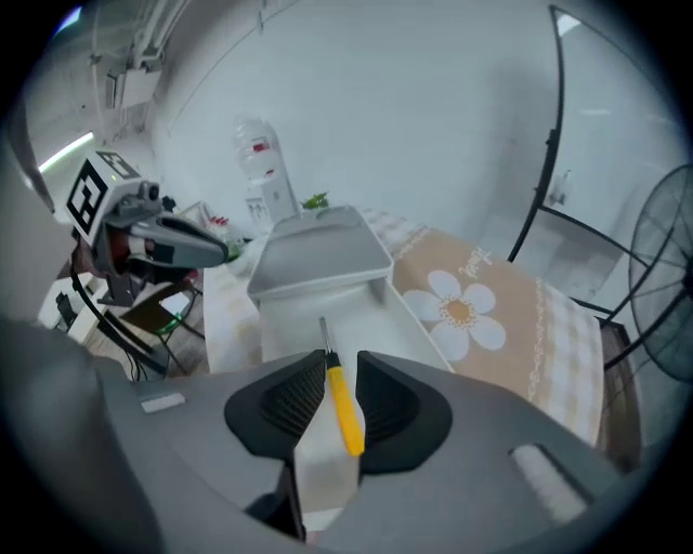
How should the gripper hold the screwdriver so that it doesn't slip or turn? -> Grip it firmly around its handle rather than its thin metal shaft, keeping the tip pointed away from anything it could scratch.
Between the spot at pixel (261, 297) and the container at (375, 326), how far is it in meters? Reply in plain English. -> Around 0.160 metres, point to point.
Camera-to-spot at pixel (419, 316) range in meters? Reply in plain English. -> The depth is 0.235 metres.
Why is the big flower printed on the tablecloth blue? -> The big flower's petals are actually white, not blue.
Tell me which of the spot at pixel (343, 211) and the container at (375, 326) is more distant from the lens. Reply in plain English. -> Farther: the spot at pixel (343, 211)
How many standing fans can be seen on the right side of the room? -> There is one fan on the right side.
